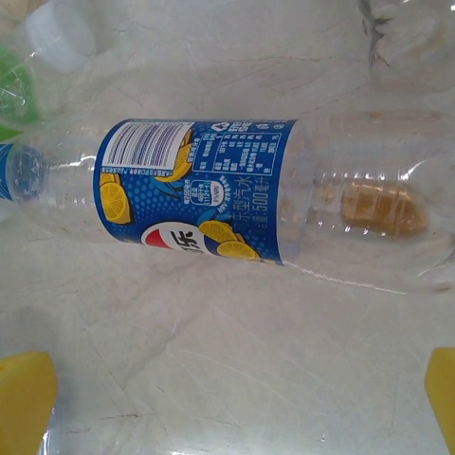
To find the white cap at column 60, row 35 in the image after spotting the blue-labelled bottle at column 350, row 198, should I look right or left? -> Left
Would it be false to say the white cap at column 60, row 35 is to the right of the blue-labelled bottle at column 350, row 198 from the camera's view? -> Yes
